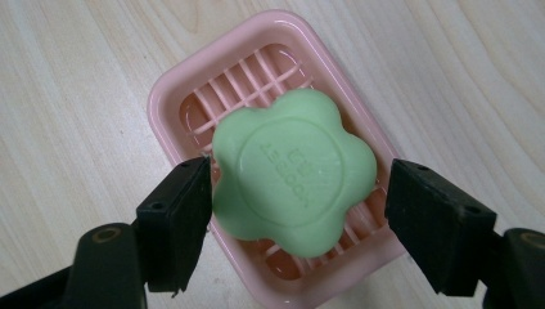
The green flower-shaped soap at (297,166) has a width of 5.9 cm.
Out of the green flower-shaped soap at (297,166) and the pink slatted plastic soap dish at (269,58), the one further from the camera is the pink slatted plastic soap dish.
